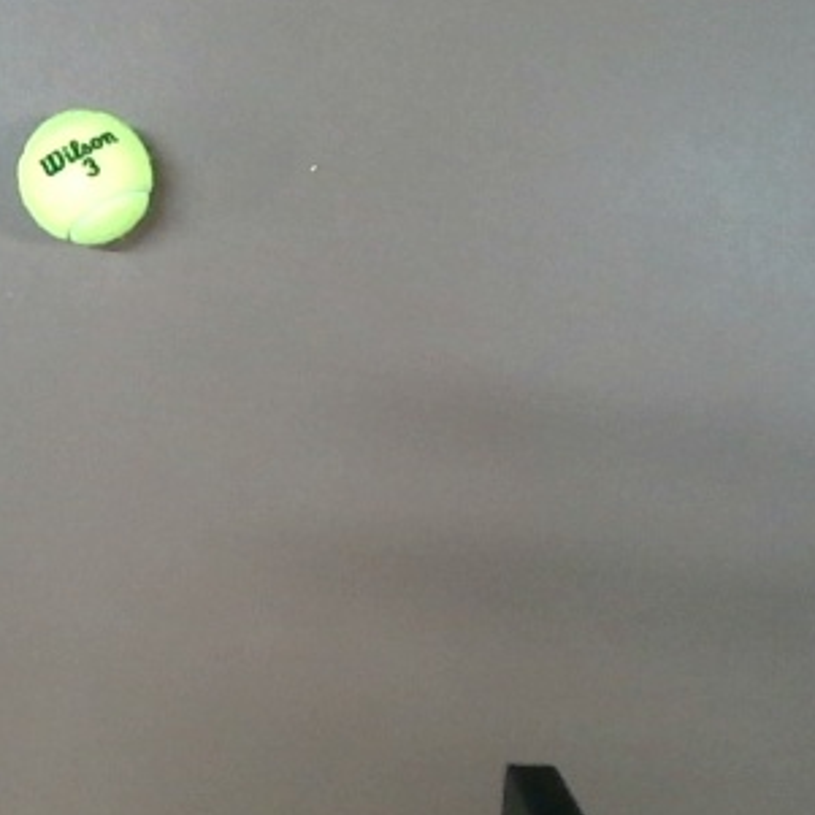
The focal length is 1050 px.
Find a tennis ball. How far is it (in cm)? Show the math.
Pixel: (85, 177)
Endpoints: (37, 129), (133, 225)
Apparent span = √((133 - 37)² + (225 - 129)²) = 136 px
True span ≈ 6.7 cm
Distance = focal length × true span / apparent span = 1050 × 6.7 / 136 = 51.7 cm
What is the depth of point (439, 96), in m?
0.578
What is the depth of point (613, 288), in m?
0.600
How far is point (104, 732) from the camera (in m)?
0.636
